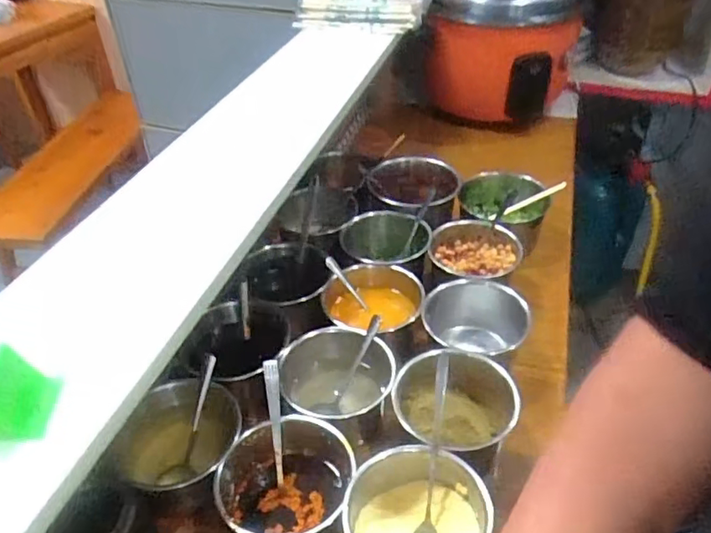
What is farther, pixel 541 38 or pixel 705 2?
pixel 705 2

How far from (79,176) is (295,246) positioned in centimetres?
139.2

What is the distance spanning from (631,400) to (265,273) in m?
0.57

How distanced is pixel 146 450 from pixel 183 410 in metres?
0.06

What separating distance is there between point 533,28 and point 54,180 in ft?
4.94

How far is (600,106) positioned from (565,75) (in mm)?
301

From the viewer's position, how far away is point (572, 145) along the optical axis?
4.039 feet

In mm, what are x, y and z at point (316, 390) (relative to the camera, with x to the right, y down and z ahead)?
(-48, 158, 719)

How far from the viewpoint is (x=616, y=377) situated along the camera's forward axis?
0.34 m

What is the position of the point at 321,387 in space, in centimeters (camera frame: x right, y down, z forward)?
(-4.2, 15.5, 72.0)

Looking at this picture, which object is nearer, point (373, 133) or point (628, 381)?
point (628, 381)

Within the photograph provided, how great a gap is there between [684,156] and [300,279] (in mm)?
1202

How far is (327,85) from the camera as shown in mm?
1062

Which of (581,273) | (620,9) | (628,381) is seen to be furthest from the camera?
(581,273)

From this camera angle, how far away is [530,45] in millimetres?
1147

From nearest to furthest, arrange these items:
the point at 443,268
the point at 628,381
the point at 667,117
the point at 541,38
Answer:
the point at 628,381, the point at 443,268, the point at 541,38, the point at 667,117

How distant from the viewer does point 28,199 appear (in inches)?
71.28

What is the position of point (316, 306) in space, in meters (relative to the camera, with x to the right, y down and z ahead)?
(-0.050, 0.054, 0.750)

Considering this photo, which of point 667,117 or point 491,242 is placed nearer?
point 491,242

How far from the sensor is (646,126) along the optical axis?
157.9cm

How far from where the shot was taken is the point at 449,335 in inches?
30.61

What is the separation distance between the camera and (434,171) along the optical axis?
96.8cm

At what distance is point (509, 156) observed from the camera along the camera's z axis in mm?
1227
